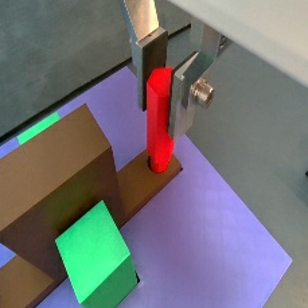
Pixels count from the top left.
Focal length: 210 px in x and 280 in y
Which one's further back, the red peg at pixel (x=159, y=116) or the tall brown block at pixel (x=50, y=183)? red peg
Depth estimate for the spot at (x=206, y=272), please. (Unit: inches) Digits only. 6.2
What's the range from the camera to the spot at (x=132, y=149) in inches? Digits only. 8.2
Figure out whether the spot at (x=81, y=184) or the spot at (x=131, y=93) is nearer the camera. spot at (x=81, y=184)
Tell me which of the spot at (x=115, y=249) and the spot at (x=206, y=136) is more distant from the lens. spot at (x=206, y=136)
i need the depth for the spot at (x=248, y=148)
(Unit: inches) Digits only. 10.8
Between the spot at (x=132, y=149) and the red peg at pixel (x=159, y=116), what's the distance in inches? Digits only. 2.9
